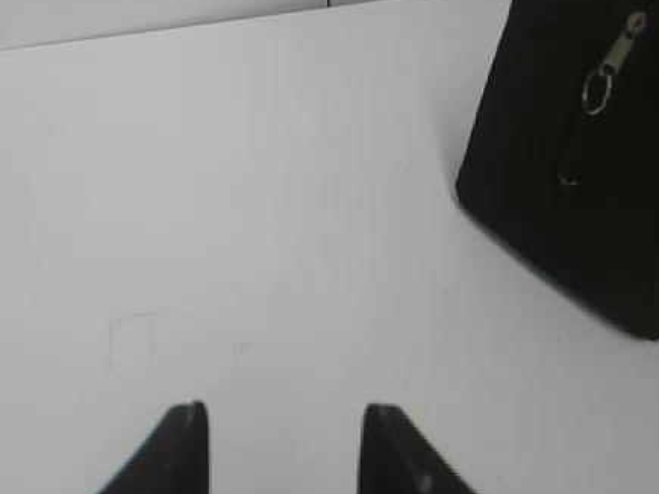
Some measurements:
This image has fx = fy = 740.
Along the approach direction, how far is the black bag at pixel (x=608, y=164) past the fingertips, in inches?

Still 10.7 in.

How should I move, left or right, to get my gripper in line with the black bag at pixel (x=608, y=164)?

Easy: right.

